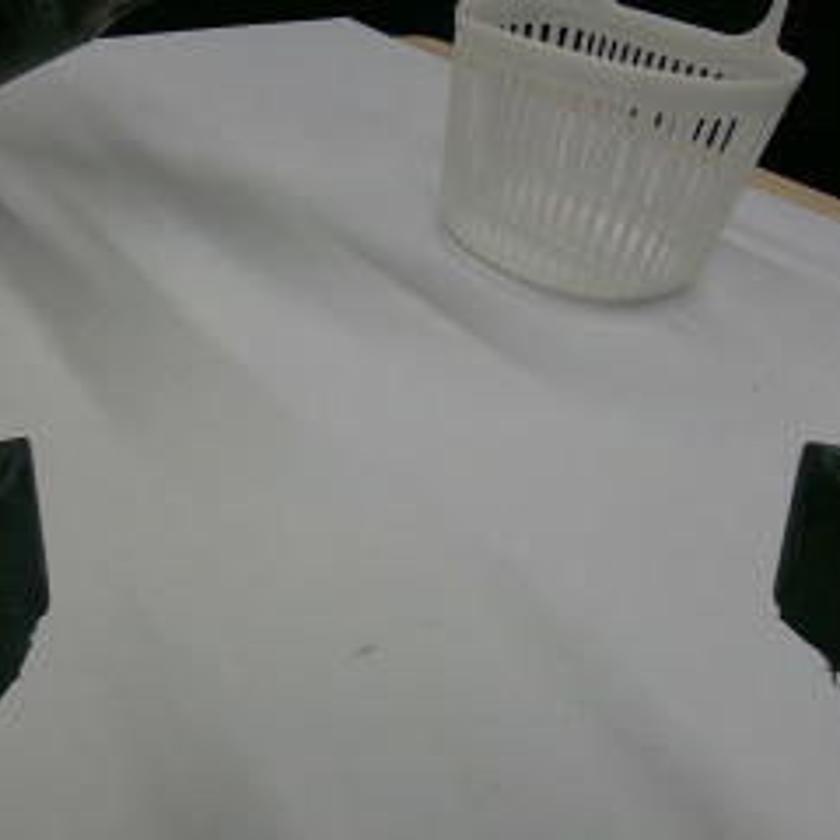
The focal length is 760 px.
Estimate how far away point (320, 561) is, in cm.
20.9
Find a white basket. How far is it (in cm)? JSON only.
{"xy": [617, 106], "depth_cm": 27.6}
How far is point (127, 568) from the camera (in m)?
0.20
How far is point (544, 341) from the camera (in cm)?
30.5
